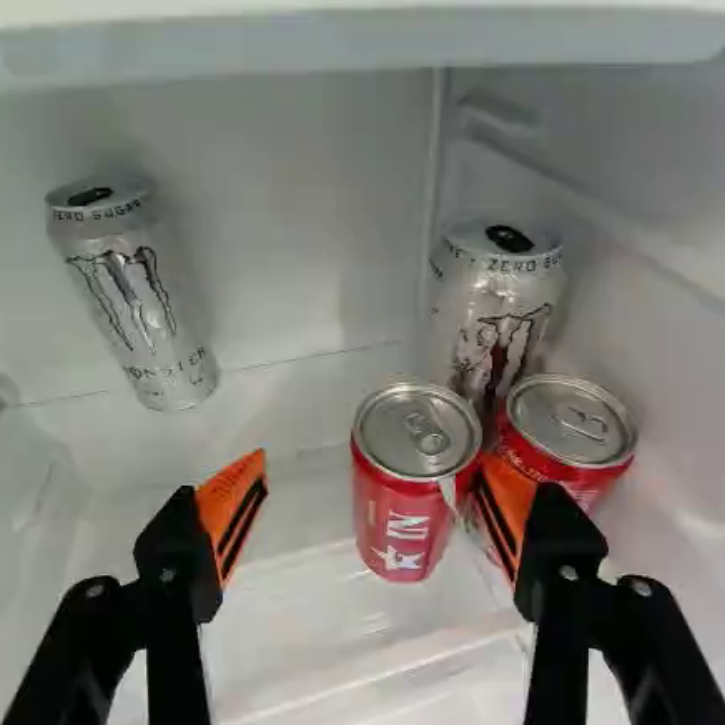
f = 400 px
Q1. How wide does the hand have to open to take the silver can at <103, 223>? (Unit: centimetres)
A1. Maybe 5.2 centimetres.

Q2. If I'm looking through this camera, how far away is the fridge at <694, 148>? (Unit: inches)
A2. Its depth is about 5.4 inches.

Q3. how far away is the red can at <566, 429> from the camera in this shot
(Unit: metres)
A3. Close to 0.172 metres.

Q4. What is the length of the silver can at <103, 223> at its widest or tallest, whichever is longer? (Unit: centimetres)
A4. close to 15.9 centimetres

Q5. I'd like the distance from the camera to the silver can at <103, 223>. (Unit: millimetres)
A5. Around 213 millimetres.

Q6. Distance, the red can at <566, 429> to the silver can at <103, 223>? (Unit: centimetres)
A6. My estimate is 25.5 centimetres.

